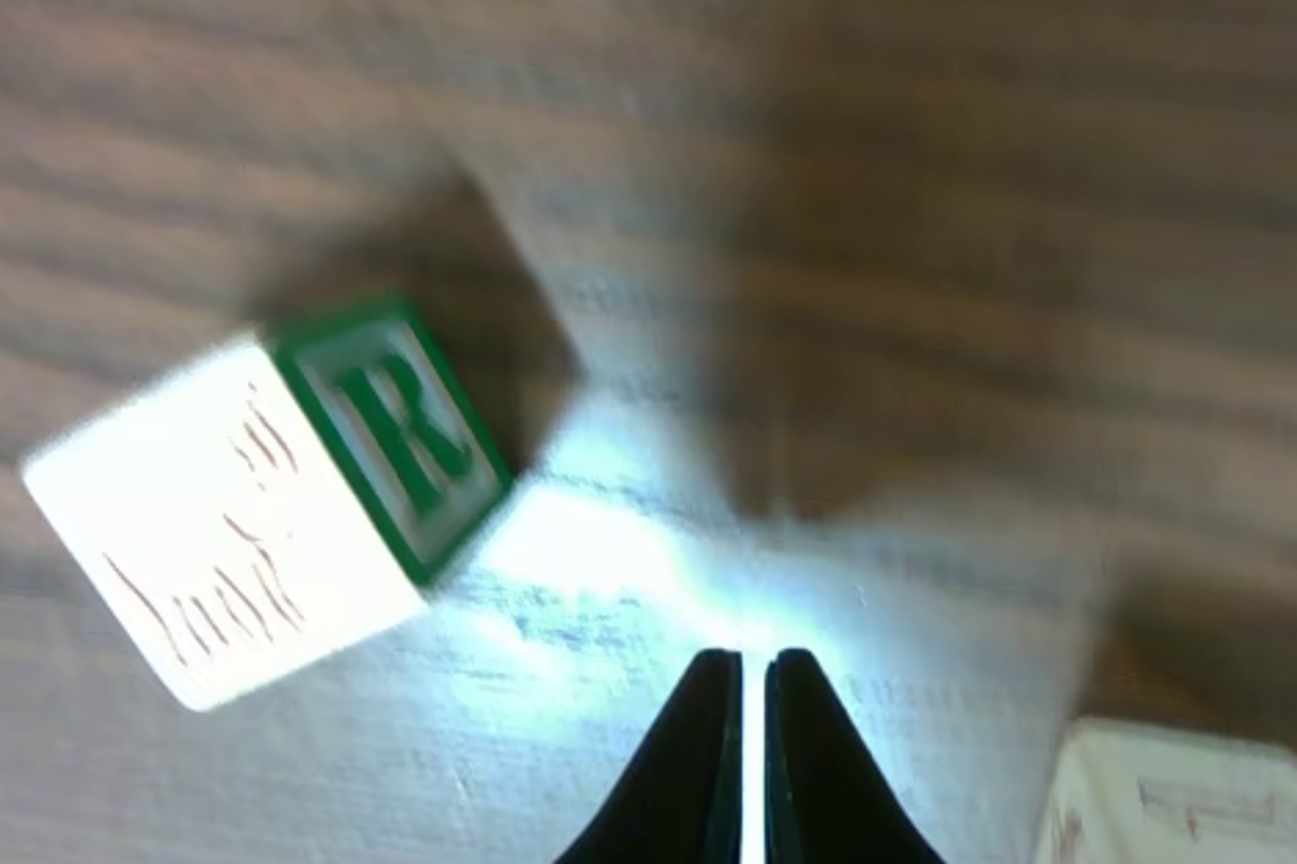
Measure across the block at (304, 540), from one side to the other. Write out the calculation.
True size ≈ 3.0 cm
Edges: (199, 361), (363, 639)
Size in the image = √((363 − 199)² + (639 − 361)²) = 323 px
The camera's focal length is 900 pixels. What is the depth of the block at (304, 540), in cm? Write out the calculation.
Distance from the camera = focal length × true size ÷ size in the image = 900 × 3.0 ÷ 323 = 8.4 cm
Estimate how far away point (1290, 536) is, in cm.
10.8
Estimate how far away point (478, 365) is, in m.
0.111
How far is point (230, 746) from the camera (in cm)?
13.0
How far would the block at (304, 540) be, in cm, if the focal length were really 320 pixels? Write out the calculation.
Distance from the camera = focal length × true size ÷ size in the image = 320 × 3.0 ÷ 323 = 3.0 cm
